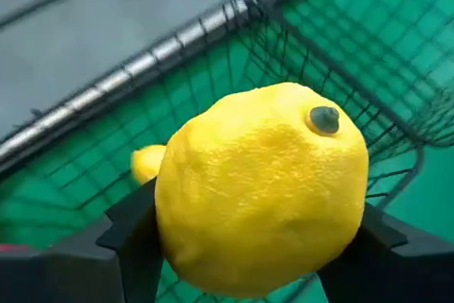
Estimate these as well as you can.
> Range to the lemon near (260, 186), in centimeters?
6.6
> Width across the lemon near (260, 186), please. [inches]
2.1
